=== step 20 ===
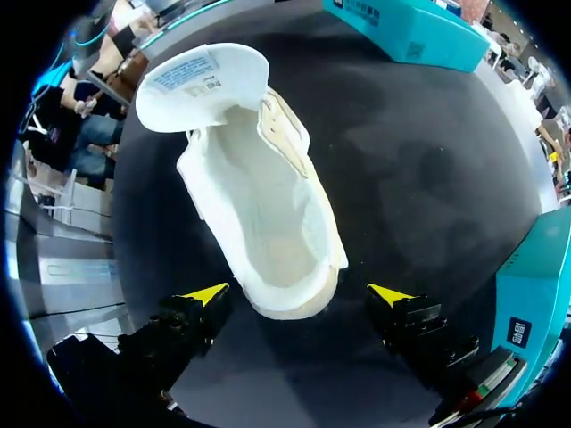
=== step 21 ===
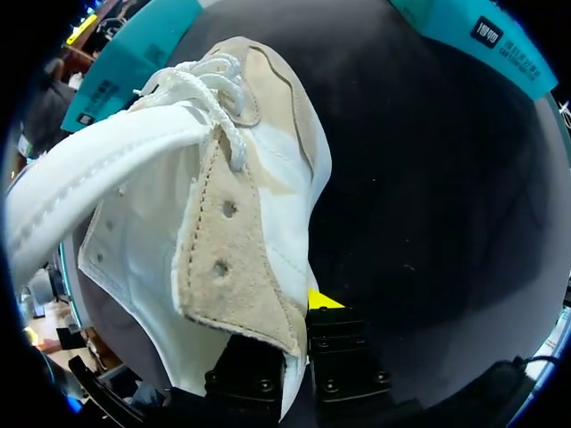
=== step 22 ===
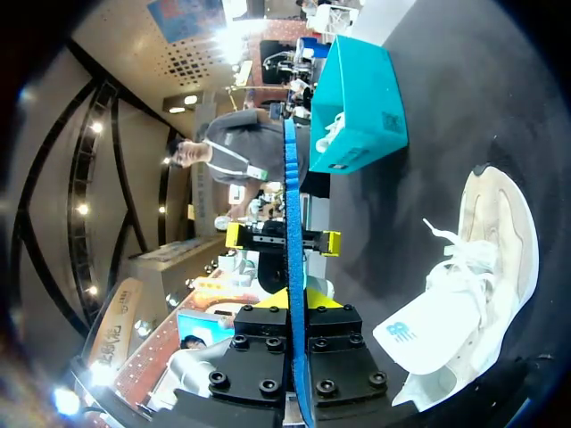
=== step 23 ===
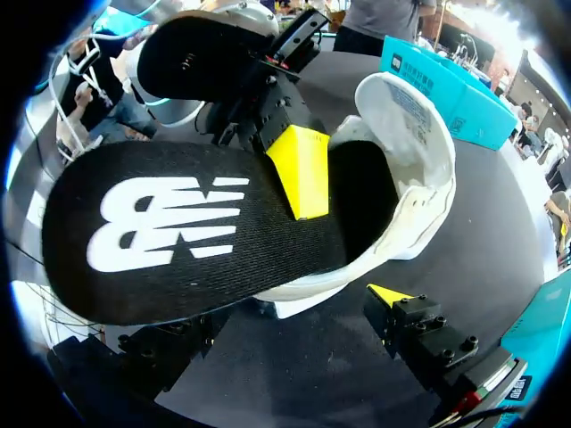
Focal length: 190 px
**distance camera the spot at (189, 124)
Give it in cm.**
31.9

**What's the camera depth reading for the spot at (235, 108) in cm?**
10.0

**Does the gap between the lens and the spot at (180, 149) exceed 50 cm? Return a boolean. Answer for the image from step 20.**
false

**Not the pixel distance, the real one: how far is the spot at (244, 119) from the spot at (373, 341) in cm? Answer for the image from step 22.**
121.7

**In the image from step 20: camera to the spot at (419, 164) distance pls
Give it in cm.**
20.0

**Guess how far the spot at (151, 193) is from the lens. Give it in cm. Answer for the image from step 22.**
487.6

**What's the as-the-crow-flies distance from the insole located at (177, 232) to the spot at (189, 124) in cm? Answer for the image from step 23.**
40.0

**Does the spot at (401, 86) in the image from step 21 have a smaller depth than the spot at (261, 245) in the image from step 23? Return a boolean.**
false

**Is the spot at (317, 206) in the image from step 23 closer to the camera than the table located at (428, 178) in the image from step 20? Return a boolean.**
true

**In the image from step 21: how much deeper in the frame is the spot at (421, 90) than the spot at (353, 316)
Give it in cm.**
4.6

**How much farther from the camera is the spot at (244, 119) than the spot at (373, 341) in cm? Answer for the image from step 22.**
60.7

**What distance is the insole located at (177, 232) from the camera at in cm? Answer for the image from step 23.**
4.6

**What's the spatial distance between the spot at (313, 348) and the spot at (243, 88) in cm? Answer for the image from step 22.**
664.0

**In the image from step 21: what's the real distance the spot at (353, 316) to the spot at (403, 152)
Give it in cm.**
12.7

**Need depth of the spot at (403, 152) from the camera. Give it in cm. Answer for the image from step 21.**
12.8

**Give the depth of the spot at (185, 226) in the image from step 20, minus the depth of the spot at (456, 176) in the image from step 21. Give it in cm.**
10.3

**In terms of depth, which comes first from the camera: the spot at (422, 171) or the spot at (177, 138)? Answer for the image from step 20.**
spot at (422, 171)

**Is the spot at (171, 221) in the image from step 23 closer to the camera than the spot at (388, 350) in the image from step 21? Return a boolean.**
true

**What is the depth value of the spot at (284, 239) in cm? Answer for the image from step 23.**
7.1

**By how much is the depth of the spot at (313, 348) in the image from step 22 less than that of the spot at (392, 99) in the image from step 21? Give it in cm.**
6.4

